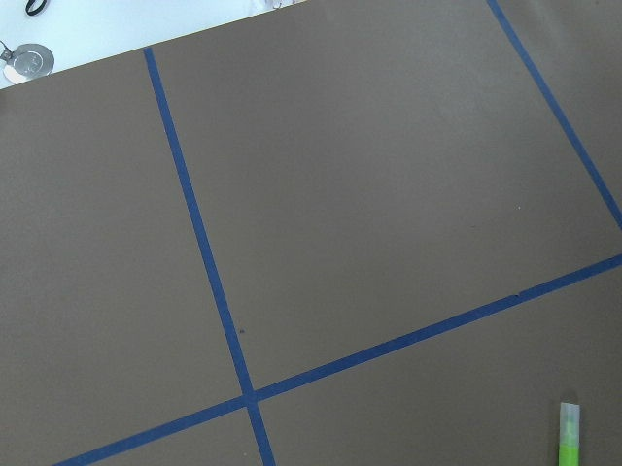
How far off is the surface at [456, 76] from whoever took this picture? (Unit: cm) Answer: about 50.6 cm
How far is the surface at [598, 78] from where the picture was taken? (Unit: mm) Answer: about 505 mm
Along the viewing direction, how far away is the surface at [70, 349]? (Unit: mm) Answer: about 423 mm
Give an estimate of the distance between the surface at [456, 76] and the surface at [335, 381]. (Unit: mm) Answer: about 355 mm
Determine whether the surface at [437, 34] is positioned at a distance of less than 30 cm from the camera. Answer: nope
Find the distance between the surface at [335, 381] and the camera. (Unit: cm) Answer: about 41.4 cm
